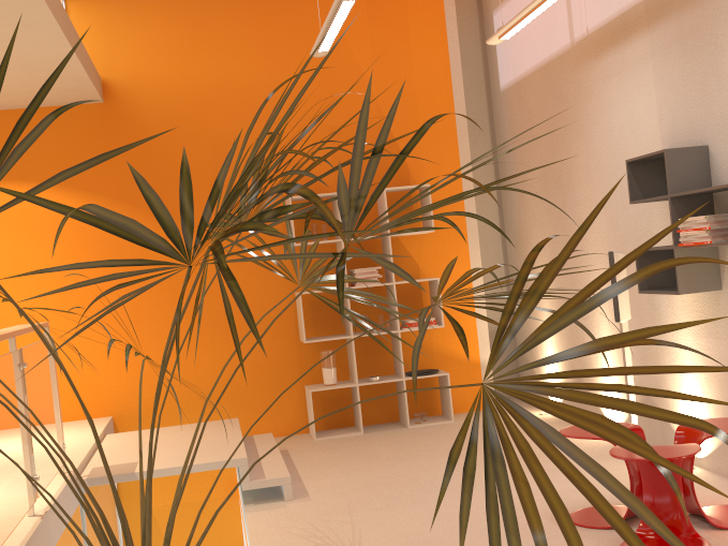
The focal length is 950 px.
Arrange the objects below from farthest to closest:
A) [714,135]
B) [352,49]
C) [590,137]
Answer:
1. [352,49]
2. [590,137]
3. [714,135]

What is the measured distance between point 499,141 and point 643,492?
476 centimetres

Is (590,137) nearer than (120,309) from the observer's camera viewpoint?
Yes

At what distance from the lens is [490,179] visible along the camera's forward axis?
29.3ft

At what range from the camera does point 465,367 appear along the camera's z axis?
838cm

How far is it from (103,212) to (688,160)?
13.6 feet

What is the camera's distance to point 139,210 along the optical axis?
792cm

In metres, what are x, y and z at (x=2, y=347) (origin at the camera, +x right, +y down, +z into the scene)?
(-2.95, 0.60, 7.74)

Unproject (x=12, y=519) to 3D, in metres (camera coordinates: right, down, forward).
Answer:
(-1.50, 1.05, 4.02)

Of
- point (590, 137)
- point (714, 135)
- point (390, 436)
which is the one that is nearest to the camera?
point (714, 135)

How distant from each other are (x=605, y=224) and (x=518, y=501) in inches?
87.5

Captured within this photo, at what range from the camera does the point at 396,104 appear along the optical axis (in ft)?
6.73

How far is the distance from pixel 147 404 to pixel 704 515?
16.0 ft

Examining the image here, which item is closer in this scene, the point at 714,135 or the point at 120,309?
the point at 714,135

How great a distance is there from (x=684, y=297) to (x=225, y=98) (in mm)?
4238

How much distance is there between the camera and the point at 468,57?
8911mm

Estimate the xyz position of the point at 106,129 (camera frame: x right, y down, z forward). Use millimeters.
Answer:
(-2139, -1194, 7886)

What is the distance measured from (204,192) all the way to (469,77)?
275 cm

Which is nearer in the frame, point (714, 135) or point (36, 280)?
point (714, 135)

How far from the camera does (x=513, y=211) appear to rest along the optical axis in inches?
334

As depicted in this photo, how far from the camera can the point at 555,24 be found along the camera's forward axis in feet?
23.2

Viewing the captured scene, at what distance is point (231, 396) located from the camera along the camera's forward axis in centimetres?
804

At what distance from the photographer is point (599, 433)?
6.29 feet
